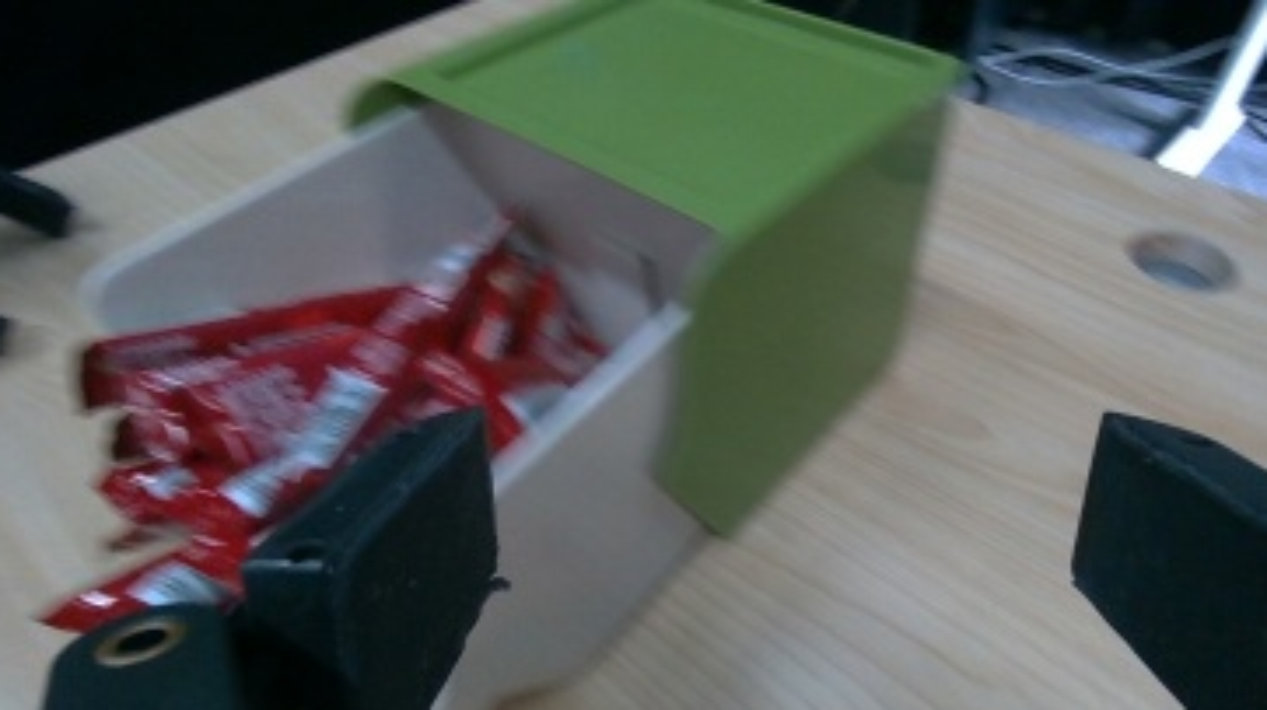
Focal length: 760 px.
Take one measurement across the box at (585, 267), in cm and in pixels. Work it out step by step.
Physical span ≈ 18.2 cm
Endpoints: (423, 61), (766, 495)
Span in pixels = √((766 - 423)² + (495 - 61)²) = 553 px
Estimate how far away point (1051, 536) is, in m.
0.27
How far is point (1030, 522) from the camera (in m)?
0.27
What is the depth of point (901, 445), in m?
0.30
